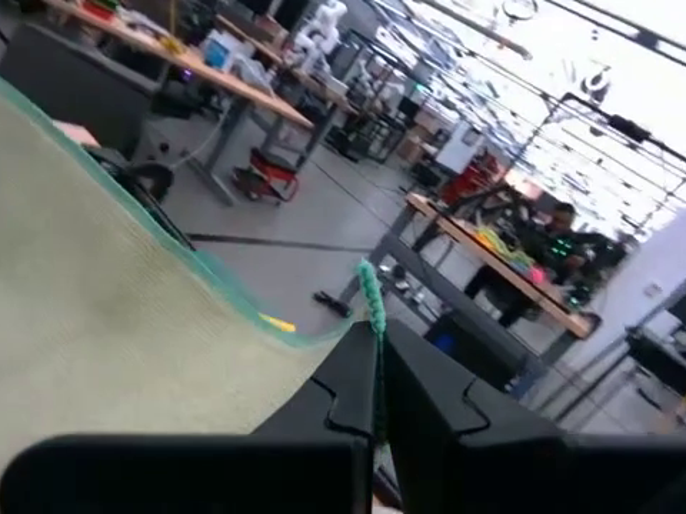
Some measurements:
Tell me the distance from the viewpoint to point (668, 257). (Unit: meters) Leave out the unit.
3.79
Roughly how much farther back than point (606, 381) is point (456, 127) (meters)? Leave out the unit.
1.66
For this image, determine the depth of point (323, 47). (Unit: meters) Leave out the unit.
3.52
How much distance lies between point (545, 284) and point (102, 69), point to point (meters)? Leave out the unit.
2.47
